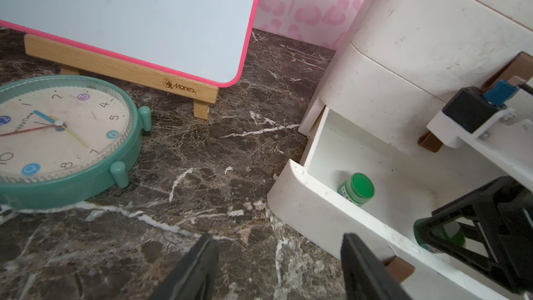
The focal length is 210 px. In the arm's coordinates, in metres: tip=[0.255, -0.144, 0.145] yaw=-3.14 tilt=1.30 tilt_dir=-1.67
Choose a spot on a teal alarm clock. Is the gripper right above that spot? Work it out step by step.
Teal alarm clock: pixel (67, 125)
Where the gripper would land: (229, 299)
Offset right in the picture ≈ -0.178 m
Offset up in the picture ≈ 0.108 m
Picture right, in the arm's axes = (cos(yaw), sin(yaw)) = (cos(-3.14), sin(-3.14)) = (-1.000, -0.002)
Picture up, in the arm's axes = (-sin(yaw), cos(yaw)) = (0.002, -1.000)
Move = offset right × picture right + offset up × picture up = -0.178 × (-1.000, -0.002) + 0.108 × (0.002, -1.000) = (0.178, -0.108) m
Target = tip + move = (0.255, -0.144) + (0.178, -0.108) = (0.433, -0.252) m
Distance to move = √(0.178² + (-0.108)²) = 0.208 m
Lined up (within 0.02 m)? 0.208 ≥ 0.02, so no
